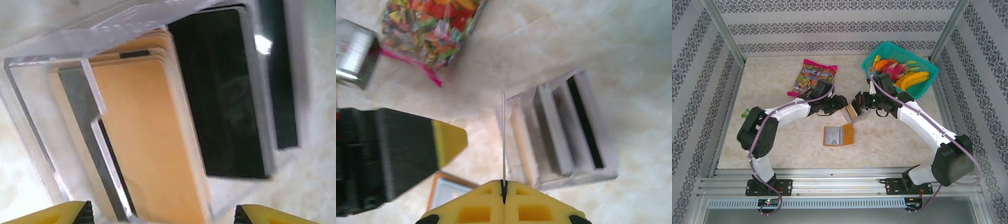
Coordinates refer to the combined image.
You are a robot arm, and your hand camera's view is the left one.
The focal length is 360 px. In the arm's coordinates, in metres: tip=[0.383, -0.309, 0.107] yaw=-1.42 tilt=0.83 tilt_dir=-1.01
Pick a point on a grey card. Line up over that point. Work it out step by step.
Grey card: pixel (77, 95)
Going straight down, the gripper lands at: (18, 144)
Error right in the picture ≈ 0.018 m
Error up in the picture ≈ 0.021 m
Picture right, in the arm's axes = (cos(yaw), sin(yaw)) = (cos(-1.42), sin(-1.42)) = (0.150, -0.989)
Picture up, in the arm's axes = (-sin(yaw), cos(yaw)) = (0.989, 0.150)
Move = error right * picture right + error up * picture up = 0.018 * (0.150, -0.989) + 0.021 * (0.989, 0.150) = (0.023, -0.015) m
Target = tip + move = (0.383, -0.309) + (0.023, -0.015) = (0.406, -0.324) m
Distance to move = sqrt(0.023^2 + (-0.015)^2) = 0.027 m
Lined up before moving (within 0.02 m)? 0.027 >= 0.02, so no
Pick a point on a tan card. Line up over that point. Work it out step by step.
Tan card: pixel (153, 141)
Going straight down, the gripper lands at: (18, 144)
Error right in the picture ≈ 0.037 m
Error up in the picture ≈ 0.003 m
Picture right, in the arm's axes = (cos(yaw), sin(yaw)) = (cos(-1.42), sin(-1.42)) = (0.150, -0.989)
Picture up, in the arm's axes = (-sin(yaw), cos(yaw)) = (0.989, 0.150)
Move = error right * picture right + error up * picture up = 0.037 * (0.150, -0.989) + 0.003 * (0.989, 0.150) = (0.009, -0.036) m
Target = tip + move = (0.383, -0.309) + (0.009, -0.036) = (0.392, -0.345) m
Distance to move = sqrt(0.009^2 + (-0.036)^2) = 0.037 m
Lined up before moving (within 0.02 m)? 0.037 >= 0.02, so no
